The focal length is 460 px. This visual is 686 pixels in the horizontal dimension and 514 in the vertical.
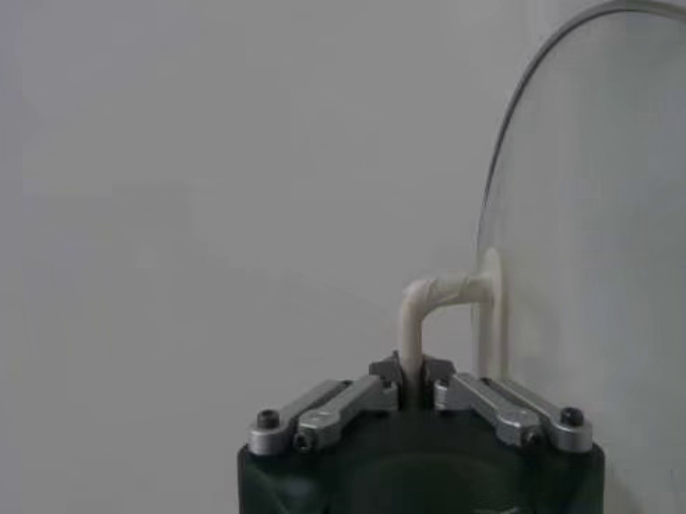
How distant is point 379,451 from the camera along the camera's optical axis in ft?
0.492

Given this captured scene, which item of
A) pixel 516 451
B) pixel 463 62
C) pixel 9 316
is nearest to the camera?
pixel 516 451

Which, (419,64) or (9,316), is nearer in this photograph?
(419,64)

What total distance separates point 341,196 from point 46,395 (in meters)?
0.418

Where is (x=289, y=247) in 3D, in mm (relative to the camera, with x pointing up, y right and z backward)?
(10, -59, -527)

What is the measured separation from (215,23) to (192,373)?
39.6 cm

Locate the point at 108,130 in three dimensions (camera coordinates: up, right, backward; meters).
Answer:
(0.142, -0.263, -0.540)

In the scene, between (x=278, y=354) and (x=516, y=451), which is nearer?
(x=516, y=451)

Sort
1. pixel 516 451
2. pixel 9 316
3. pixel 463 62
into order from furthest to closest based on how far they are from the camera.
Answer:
1. pixel 9 316
2. pixel 463 62
3. pixel 516 451

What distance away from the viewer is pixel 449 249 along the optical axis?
0.512 m

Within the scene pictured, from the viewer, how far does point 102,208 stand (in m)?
0.545

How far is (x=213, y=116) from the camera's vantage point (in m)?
0.528

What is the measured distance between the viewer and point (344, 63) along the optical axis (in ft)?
1.678

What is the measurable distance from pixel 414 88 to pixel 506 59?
4.25 inches

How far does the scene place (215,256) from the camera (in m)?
0.536

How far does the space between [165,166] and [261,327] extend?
21.1 centimetres

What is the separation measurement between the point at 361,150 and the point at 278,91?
0.369 feet

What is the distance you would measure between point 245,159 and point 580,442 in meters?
0.460

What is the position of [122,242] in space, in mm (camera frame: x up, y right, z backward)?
(17, -250, -545)

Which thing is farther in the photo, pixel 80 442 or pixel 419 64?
pixel 80 442

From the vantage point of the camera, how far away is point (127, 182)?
0.541 m

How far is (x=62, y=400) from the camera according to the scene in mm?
564

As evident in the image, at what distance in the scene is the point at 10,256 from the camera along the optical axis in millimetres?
560
